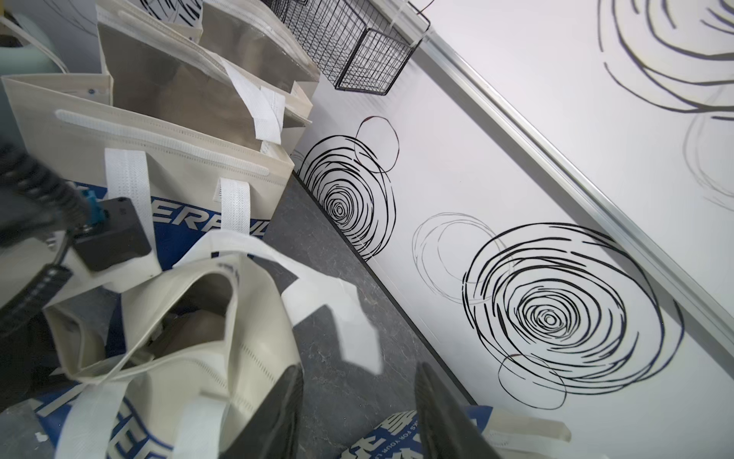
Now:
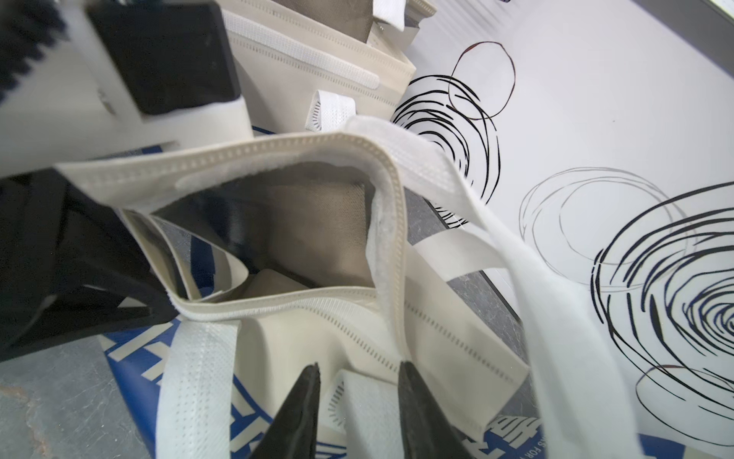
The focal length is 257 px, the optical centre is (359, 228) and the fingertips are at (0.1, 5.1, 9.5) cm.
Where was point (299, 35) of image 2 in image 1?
[203, 144]
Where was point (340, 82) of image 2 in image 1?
[239, 171]
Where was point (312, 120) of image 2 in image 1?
[217, 196]
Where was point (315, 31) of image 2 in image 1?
[216, 143]
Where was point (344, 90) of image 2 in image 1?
[242, 176]
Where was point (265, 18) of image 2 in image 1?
[176, 134]
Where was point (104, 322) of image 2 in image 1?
[38, 389]
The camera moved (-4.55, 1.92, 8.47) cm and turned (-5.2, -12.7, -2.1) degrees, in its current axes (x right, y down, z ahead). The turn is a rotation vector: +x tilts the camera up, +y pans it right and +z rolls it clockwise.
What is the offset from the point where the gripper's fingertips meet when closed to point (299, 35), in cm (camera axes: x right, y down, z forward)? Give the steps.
Same point in image 1: (203, 144)
Lens distortion: small
Corrected for the turn = (203, 144) rotated by (5.2, 12.7, 2.1) degrees = (272, 123)
Parallax in y = 123 - 35 = 88 px
Pixels from centre = 123 - 228 = -105 px
Depth = (focal length · move down - pixels from centre · move ahead) / parallax = (257 · 1.92 - (-105) · 8.47) / 88 = (493.44 - (-889.35)) / 88 = 1382.79 / 88 = 15.7 cm
Right of the camera ≈ -3.7 cm
Down from the camera ≈ -11.0 cm
Offset = (right, down, depth) - fingertips = (-3.7, -11.0, 15.7) - (0.1, 5.1, 9.5) = (-3.8, -16.1, 6.2) cm
Between the fingers? no
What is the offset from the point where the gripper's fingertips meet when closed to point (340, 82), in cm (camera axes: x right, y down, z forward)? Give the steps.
Same point in image 1: (239, 171)
Lens distortion: small
Corrected for the turn = (239, 171) rotated by (5.2, 12.7, 2.1) degrees = (303, 148)
Parallax in y = 148 - 82 = 66 px
Pixels from centre = 148 - 228 = -80 px
Depth = (focal length · move down - pixels from centre · move ahead) / parallax = (257 · 1.92 - (-80) · 8.47) / 66 = (493.44 - (-677.6)) / 66 = 1171.04 / 66 = 17.7 cm
Right of the camera ≈ -1.3 cm
Down from the camera ≈ -9.4 cm
Offset = (right, down, depth) - fingertips = (-1.3, -9.4, 17.7) - (0.1, 5.1, 9.5) = (-1.4, -14.5, 8.2) cm
Between the fingers? no
